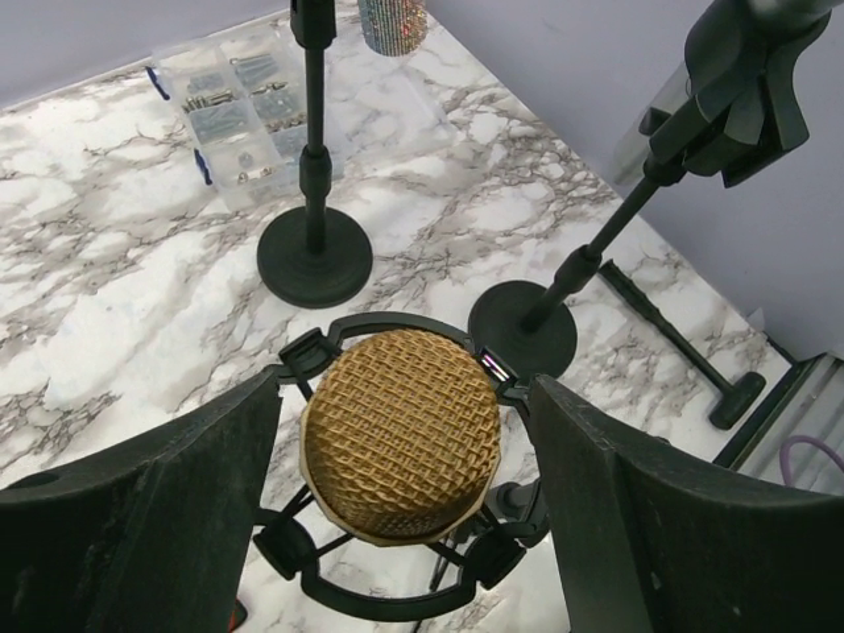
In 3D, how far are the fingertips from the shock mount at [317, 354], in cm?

3.9

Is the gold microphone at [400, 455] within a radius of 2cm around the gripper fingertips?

nope

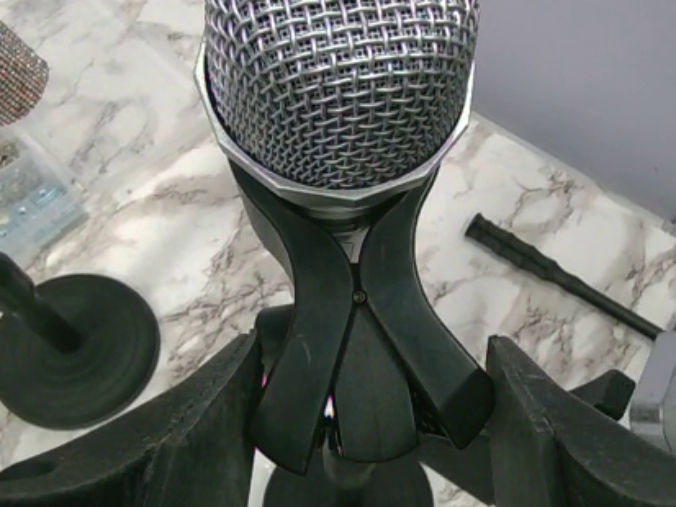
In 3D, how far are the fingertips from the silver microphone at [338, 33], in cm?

7.7

